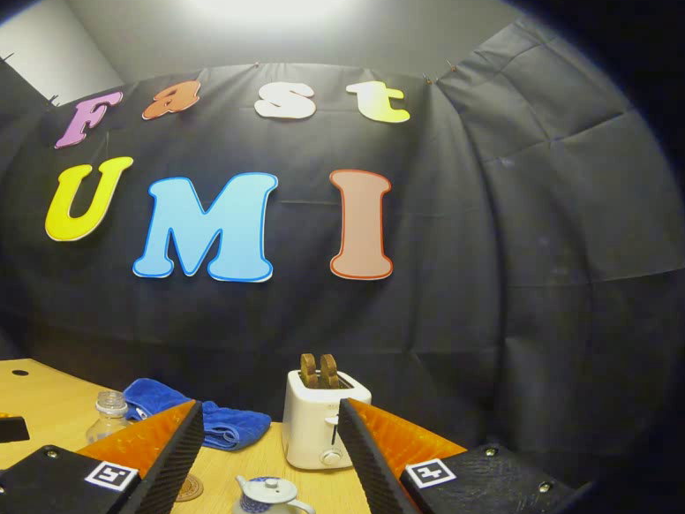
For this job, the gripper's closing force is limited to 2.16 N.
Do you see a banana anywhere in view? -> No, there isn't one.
How far off is the white toaster located at (318, 423) from whoever took this picture? -> Close to 33.9 cm.
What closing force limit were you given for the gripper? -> 2.16 N
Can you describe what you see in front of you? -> A light wooden table holds a white toaster with two brown slices sticking out, a blue cloth, a clear jar, a small white and blue teapot and a round brown disc. Behind it hangs a dark cloth with colorful letters spelling "Fast UMI". Two gripper fingers with orange parts reach in from the bottom.
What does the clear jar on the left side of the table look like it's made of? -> Clear glass or plastic
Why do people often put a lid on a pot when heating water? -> A lid traps heat and steam, so the water boils sooner.
For my depth test, please say which of the round coaster located at (189, 487) and the surface at (223, 458) is the farther object. -> The more distant is the surface at (223, 458).
